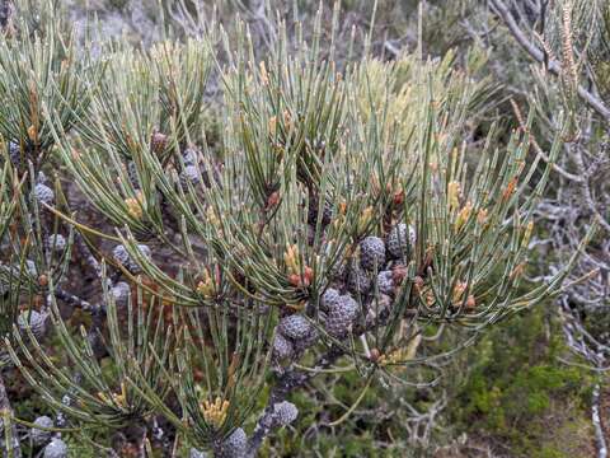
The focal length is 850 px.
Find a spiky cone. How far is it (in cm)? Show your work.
Location: (342, 317)
Edge pixels: (332, 336), (352, 298)
Apparent size = sqrt((352 - 332)^2 + (336 - 298)^2) = 43 px
Real size ≈ 2.4 cm
Distance from the camera = focal length * real size / apparent size = 850 * 2.4 / 43 = 47.4 cm
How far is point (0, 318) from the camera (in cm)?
51.5
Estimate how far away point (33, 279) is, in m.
0.530
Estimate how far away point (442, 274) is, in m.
0.441
